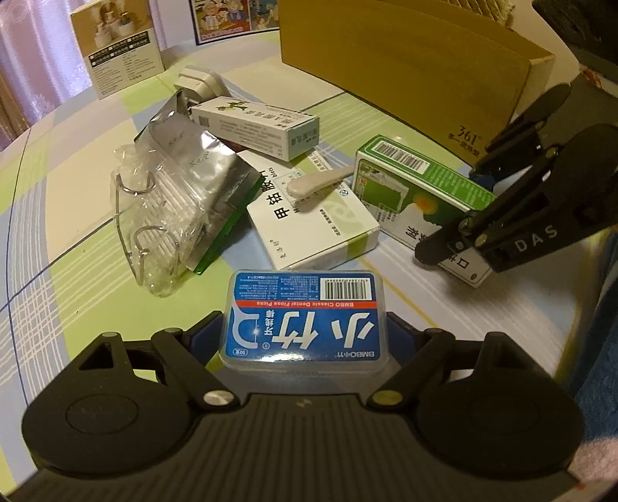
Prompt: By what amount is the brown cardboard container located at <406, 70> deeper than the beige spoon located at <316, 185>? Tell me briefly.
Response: Around 53 millimetres deeper.

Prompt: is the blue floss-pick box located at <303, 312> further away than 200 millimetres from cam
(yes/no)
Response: No.

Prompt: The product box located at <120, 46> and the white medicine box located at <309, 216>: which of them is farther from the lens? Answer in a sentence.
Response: The product box sits farther back.

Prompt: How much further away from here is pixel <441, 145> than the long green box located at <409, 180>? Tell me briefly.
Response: 103 millimetres behind.

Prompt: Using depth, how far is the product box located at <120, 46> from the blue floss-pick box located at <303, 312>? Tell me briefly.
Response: About 490 millimetres apart.

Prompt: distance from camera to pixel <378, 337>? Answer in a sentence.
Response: I'd say 127 millimetres.

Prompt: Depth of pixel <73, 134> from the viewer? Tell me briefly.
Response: Looks like 315 millimetres.

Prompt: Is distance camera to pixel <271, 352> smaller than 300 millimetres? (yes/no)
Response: Yes.

